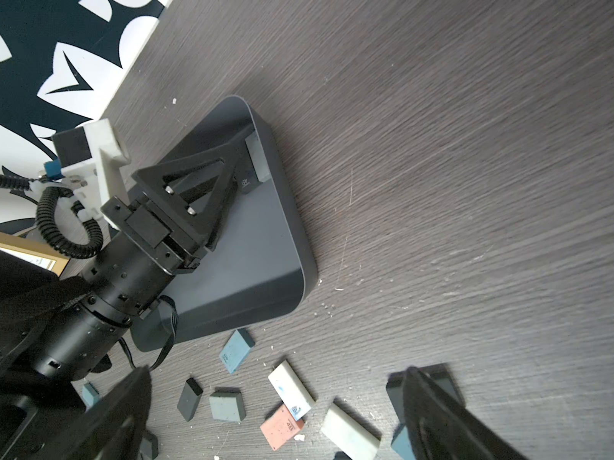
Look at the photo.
Prompt: Which has the larger depth value, the spot at pixel 393,311 or the black-and-white eraser located at 253,164?
Response: black-and-white eraser located at 253,164

Prompt: What's the z-distance of the spot at pixel 148,427 from the camera in centimeters? Number only.
Response: 38.3

Prompt: In three-dimensional space, how far apart are the black-and-white eraser located at 253,164 and the spot at pixel 475,68 in centimeters? Number only.
Response: 18.4

Prompt: How much distance separates the camera from the spot at pixel 475,68 in centimeters? Number only.
Response: 18.3

Prompt: farther from camera: the spot at pixel 479,43 than the spot at pixel 77,20?
Response: nope

Prompt: How far is the spot at pixel 393,311 from the spot at pixel 479,43 in centimeters? Number only.
Response: 18.2

Prompt: How far does the camera sit from the spot at pixel 519,28 in centimeters? Number only.
Response: 17.3

Prompt: Find the distance between the spot at pixel 545,376 and the camera. Measure in centimeters. Number only.
Response: 17.1

